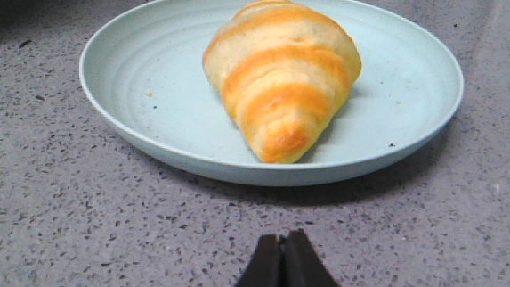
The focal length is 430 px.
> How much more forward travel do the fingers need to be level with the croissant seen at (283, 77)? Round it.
Estimated 10 cm.
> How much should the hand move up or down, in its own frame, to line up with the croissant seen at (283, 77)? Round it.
It's 3 cm up.
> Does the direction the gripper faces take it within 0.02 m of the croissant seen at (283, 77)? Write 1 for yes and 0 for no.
0
